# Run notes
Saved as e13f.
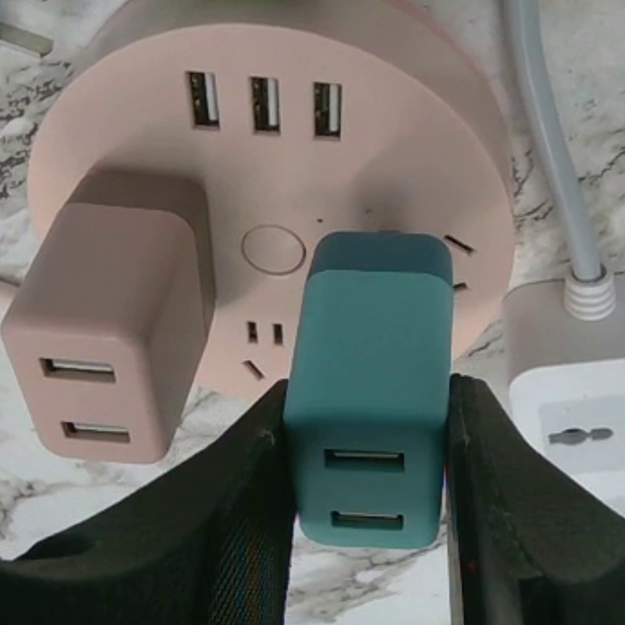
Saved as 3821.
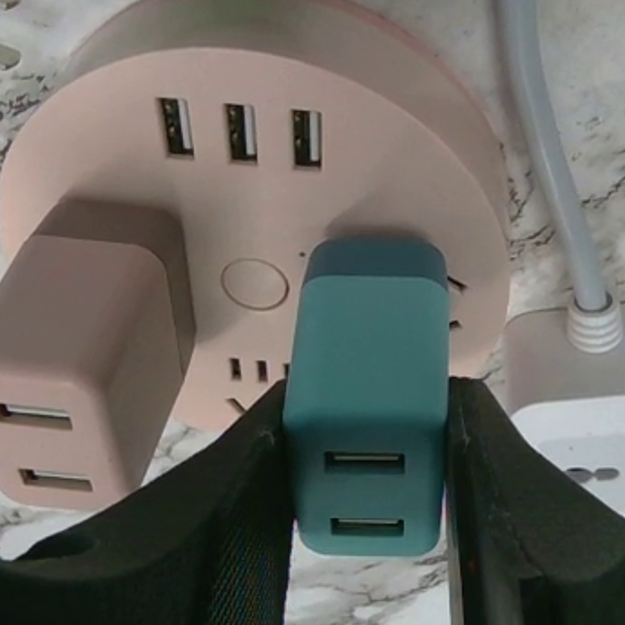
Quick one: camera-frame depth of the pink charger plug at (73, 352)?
~4.9 inches

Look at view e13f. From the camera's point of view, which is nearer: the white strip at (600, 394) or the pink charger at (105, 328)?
the pink charger

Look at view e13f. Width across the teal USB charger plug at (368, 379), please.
~1.0 inches

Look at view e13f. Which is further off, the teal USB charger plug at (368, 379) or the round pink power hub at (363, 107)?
the round pink power hub

